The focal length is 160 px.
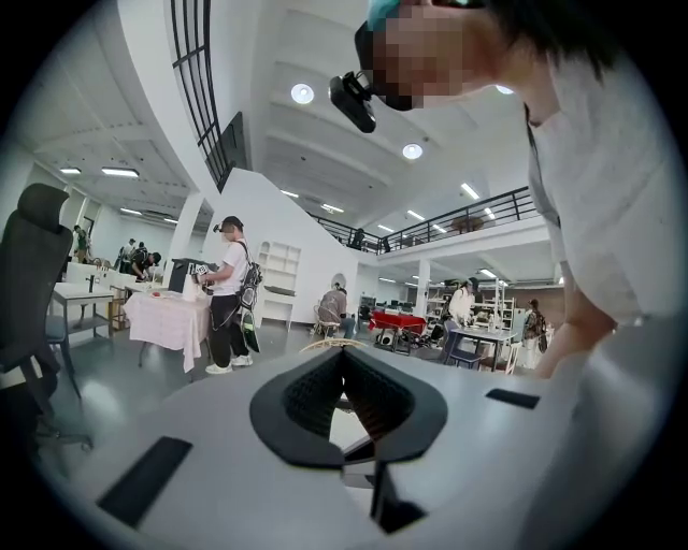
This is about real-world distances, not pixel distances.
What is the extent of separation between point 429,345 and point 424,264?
2403 mm

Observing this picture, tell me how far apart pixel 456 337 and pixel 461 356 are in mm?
270

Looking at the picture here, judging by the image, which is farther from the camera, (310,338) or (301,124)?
(301,124)

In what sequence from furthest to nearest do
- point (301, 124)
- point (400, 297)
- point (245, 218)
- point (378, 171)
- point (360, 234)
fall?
1. point (400, 297)
2. point (360, 234)
3. point (378, 171)
4. point (301, 124)
5. point (245, 218)

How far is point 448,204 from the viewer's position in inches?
245.63

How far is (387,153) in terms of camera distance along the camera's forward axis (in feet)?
15.682

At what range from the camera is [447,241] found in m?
4.054

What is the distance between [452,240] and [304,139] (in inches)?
226.63

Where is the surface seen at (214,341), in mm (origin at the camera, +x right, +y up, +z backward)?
(-1221, -654, -1232)

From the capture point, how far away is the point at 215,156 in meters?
2.648

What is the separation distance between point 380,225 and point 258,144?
6639mm

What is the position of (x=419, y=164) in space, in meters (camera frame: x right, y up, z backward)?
(2.772, 3.904, -4.907)

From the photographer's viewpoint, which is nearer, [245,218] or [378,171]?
[245,218]

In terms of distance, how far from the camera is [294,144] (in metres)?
4.800

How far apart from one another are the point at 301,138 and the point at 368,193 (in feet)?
12.015

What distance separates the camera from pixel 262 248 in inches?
139.81

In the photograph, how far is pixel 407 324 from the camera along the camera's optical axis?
2.772m

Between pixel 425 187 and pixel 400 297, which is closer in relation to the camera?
pixel 425 187

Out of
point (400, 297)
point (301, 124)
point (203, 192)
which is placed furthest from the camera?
point (400, 297)

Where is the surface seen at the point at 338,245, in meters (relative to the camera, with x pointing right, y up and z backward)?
(-0.140, 0.753, -4.448)

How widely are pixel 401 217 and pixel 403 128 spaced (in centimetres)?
440.5

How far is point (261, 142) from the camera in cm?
443.8

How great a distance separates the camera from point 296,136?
177.36 inches
